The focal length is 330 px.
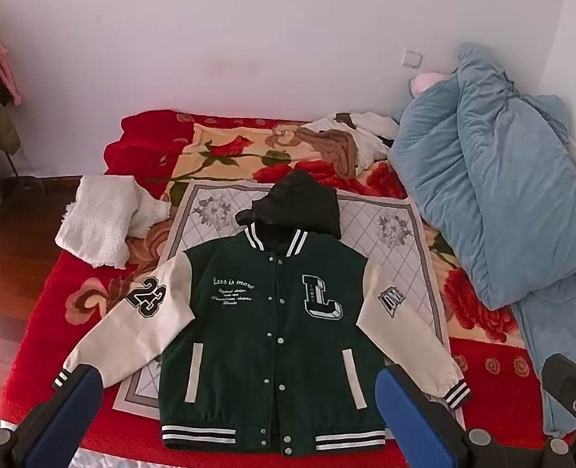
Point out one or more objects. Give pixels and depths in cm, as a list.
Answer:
- white towel (100, 222): 106.7 cm
- red floral blanket (46, 351): 78.5 cm
- black hood (297, 203): 123.3 cm
- grey quilted mat (397, 238): 129.8 cm
- blue duvet (500, 195): 112.7 cm
- green varsity jacket (268, 330): 94.8 cm

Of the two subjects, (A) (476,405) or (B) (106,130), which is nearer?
(A) (476,405)

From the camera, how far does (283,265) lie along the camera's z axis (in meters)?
1.116

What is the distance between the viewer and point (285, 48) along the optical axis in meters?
1.490

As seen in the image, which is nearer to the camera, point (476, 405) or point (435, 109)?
point (476, 405)

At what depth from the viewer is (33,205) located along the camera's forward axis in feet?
6.361

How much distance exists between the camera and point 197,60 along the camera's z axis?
151.7 centimetres

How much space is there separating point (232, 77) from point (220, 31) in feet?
0.879

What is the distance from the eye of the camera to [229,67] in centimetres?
155.6

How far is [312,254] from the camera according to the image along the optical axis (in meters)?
1.145

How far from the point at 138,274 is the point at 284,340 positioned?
21.20 inches

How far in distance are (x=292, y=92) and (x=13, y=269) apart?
78.05 inches

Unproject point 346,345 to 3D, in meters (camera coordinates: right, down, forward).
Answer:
(0.182, 0.327, 0.948)

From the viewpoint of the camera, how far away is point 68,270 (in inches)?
39.33

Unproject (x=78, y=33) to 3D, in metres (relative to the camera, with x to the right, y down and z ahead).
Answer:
(-1.065, -1.143, 1.308)

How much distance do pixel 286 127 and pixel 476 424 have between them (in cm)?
150.6

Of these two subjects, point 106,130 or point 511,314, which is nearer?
point 511,314

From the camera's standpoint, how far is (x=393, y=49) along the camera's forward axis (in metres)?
1.473
